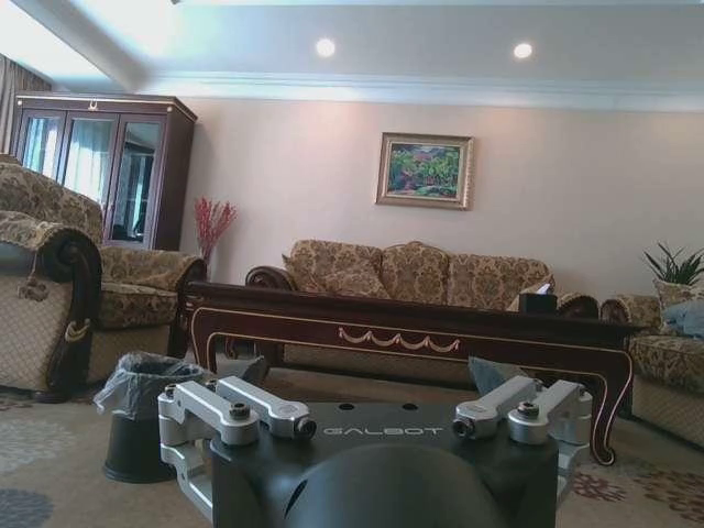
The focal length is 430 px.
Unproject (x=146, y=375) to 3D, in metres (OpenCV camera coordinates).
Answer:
(-0.490, 0.267, 1.048)

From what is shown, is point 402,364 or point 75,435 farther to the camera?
point 402,364

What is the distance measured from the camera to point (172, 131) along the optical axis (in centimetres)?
369.2

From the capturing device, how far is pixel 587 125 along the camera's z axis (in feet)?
11.806

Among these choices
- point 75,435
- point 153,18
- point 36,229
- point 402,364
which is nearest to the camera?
point 75,435

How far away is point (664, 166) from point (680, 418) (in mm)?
2514

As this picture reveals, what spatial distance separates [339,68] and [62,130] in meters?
2.515

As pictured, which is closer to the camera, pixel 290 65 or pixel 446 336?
pixel 446 336

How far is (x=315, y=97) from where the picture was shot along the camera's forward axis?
3947 millimetres

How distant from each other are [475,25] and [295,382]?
2.735 meters

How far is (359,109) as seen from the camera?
387.9 cm

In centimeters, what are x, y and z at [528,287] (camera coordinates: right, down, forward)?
(133.2, 15.3, 314.3)

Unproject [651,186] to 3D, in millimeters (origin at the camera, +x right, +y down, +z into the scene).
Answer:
(2496, -658, 3485)

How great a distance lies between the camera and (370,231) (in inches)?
148.36

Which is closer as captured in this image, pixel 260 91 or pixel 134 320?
pixel 134 320

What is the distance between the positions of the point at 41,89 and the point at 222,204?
7.152ft

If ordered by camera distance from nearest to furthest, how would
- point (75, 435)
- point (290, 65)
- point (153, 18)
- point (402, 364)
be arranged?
point (75, 435), point (402, 364), point (153, 18), point (290, 65)

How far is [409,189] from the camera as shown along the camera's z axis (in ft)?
12.298

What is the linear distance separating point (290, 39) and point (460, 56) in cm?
136.7

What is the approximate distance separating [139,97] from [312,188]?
65.57 inches

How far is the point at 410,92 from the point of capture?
3.828m

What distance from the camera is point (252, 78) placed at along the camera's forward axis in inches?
157.81

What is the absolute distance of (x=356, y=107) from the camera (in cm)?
388.4
